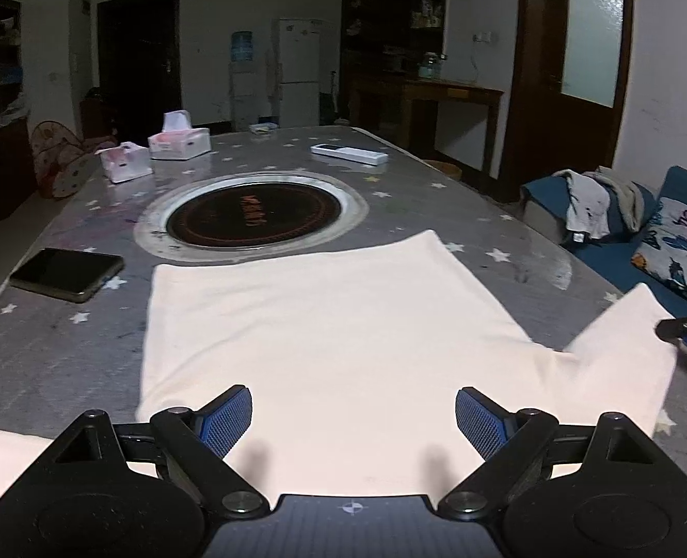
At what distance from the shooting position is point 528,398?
0.217 m

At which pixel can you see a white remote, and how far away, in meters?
[349,154], 0.702 meters

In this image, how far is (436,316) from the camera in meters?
0.291

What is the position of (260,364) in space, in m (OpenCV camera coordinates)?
(-0.055, 0.056, 0.244)

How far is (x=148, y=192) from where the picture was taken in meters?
0.572

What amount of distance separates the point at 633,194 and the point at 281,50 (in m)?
3.977

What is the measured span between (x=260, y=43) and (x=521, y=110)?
3.392 m

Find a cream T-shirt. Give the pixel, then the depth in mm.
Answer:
(331, 328), 278 mm

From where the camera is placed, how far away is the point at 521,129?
85.47 inches

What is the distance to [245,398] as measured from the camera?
129 mm

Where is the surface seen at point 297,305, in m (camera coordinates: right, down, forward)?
(-0.037, 0.021, 0.301)

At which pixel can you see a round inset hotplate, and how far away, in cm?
(251, 217), 48.0 cm

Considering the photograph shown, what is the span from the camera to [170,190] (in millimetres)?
576

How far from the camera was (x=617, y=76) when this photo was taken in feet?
4.419

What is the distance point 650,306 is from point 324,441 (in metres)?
0.353

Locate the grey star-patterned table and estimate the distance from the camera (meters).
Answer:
(42,359), 0.240 meters

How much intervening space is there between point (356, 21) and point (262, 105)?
1575mm

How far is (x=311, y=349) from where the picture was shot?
0.259 meters

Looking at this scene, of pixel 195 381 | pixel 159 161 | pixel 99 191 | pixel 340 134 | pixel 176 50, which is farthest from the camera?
pixel 176 50

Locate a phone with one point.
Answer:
(65, 274)

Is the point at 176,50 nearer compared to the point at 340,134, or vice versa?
the point at 340,134

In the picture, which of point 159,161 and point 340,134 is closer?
point 159,161

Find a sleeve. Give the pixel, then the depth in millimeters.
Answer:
[620, 349], 255 millimeters
